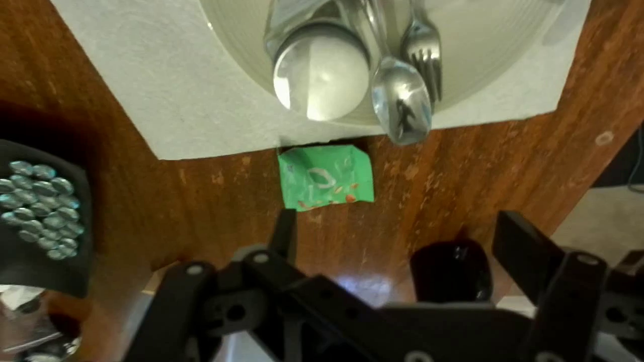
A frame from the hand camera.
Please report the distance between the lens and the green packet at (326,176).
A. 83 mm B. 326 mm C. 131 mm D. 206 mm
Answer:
B
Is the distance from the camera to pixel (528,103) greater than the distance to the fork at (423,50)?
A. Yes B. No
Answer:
A
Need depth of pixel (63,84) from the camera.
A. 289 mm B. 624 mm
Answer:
A
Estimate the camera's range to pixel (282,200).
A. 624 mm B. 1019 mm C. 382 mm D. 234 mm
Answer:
C
